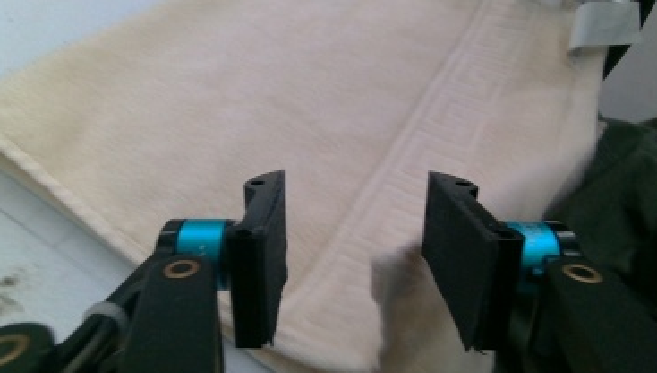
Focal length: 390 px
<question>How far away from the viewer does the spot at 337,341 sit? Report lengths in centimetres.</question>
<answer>14.5 cm</answer>
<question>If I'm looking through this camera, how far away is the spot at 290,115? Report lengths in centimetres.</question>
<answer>23.8 cm</answer>
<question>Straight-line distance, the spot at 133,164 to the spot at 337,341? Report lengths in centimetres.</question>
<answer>13.9 cm</answer>
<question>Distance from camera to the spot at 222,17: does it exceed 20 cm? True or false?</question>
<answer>True</answer>
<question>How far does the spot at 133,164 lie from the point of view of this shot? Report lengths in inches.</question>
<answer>7.9 in</answer>
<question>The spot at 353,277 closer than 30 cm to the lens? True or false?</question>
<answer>True</answer>
